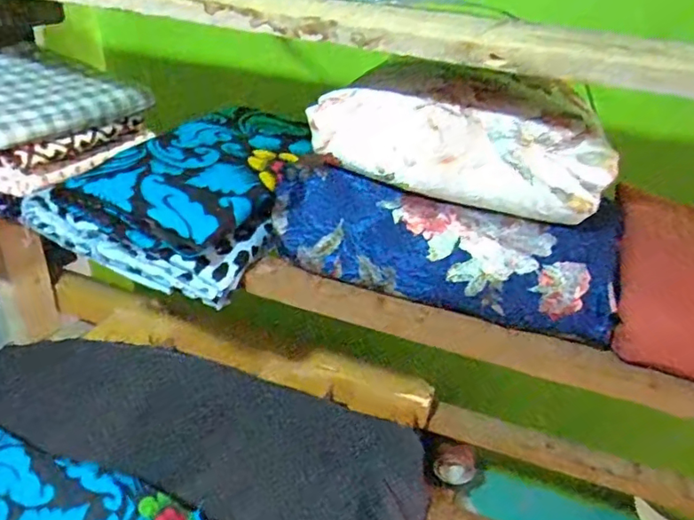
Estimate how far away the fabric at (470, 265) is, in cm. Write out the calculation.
Opposite edges: (272, 229), (618, 274)
Physical span ≈ 29.6 cm
Span in pixels = √((618 − 272)² + (274 − 229)²) = 349 px
Focal length ≈ 560 px
Depth = focal length × physical span / span in pixels = 560 × 29.6 / 349 = 47.5 cm
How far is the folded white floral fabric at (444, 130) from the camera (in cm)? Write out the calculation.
Opposite edges: (306, 110), (618, 162)
Physical span ≈ 27.4 cm
Span in pixels = √((618 − 306)² + (162 − 110)²) = 316 px
Depth = focal length × physical span / span in pixels = 560 × 27.4 / 316 = 48.6 cm
